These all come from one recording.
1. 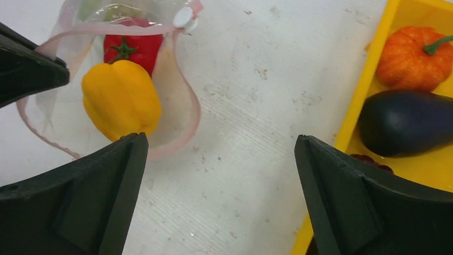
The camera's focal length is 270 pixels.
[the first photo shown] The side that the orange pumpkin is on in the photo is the right.
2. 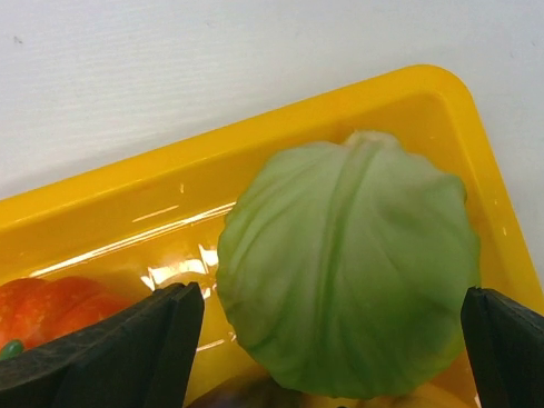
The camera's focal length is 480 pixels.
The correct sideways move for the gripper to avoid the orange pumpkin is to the right.
